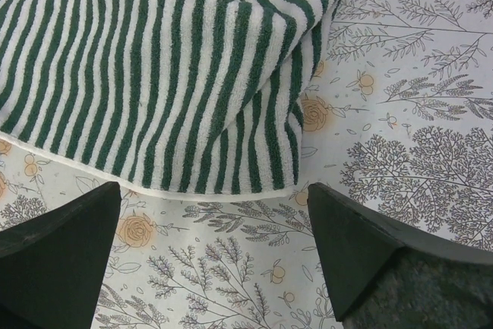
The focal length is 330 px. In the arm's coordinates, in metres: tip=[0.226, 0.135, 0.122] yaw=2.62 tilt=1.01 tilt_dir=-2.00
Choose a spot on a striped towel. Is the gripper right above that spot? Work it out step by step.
Striped towel: at (130, 67)
Where the gripper would land: (236, 190)
Error right in the image ~ -0.088 m
Error up in the image ~ 0.104 m
Image right, in the arm's axes = (cos(yaw), sin(yaw)) = (cos(2.62), sin(2.62)) = (-0.867, 0.498)
Image up, in the arm's axes = (-sin(yaw), cos(yaw)) = (-0.498, -0.867)
Move = error right * image right + error up * image up = -0.088 * (-0.867, 0.498) + 0.104 * (-0.498, -0.867) = (0.025, -0.134) m
New position = tip + move = (0.226, 0.135) + (0.025, -0.134) = (0.251, 0.001) m
Length of the move = sqrt(0.025**2 + (-0.134)**2) = 0.136 m
Lined up (within 0.02 m)? 0.136 >= 0.02, so no
